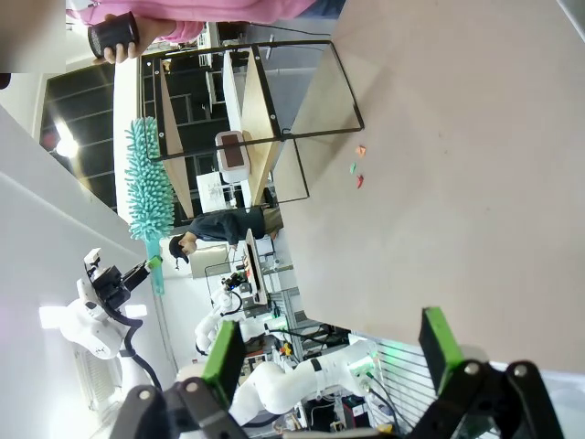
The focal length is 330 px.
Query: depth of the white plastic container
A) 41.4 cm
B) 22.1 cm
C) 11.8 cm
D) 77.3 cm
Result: D)
